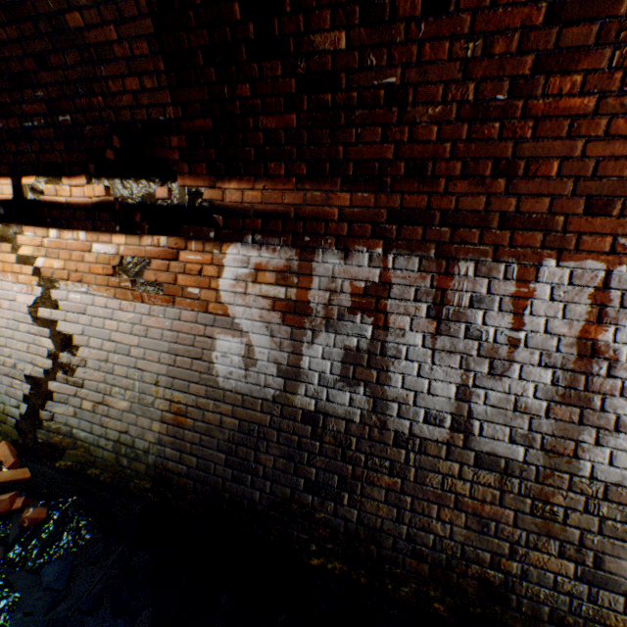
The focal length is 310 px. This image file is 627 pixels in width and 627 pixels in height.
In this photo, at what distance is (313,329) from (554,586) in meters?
1.96

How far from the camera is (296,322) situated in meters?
2.20

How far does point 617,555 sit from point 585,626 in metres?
0.43

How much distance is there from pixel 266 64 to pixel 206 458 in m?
2.73

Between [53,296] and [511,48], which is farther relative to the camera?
[53,296]

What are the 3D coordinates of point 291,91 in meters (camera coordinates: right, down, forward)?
(-0.14, -1.37, 1.94)

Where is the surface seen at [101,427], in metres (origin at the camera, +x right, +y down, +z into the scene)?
(-1.84, 0.99, 2.72)

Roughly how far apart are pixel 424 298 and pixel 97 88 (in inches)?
111

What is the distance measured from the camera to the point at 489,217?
1.79 m

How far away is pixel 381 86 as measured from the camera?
1.78m

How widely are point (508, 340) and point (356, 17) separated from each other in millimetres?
1951

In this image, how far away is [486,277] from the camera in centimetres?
183

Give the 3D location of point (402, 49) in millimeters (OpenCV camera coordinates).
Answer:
(473, -1408, 1672)

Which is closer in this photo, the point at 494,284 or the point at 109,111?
the point at 494,284

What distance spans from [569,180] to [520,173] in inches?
9.2

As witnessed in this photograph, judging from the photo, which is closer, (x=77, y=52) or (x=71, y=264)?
(x=77, y=52)

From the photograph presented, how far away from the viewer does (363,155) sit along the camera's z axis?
6.35ft

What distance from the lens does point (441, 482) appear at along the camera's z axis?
1.90 metres

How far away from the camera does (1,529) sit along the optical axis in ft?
8.06

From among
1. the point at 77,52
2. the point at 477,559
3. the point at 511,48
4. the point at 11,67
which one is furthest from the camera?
the point at 11,67

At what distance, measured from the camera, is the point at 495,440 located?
1823 millimetres

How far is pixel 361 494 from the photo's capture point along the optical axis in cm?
204

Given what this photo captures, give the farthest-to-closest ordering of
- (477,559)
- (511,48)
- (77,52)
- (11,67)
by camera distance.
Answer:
(11,67) > (77,52) > (477,559) > (511,48)
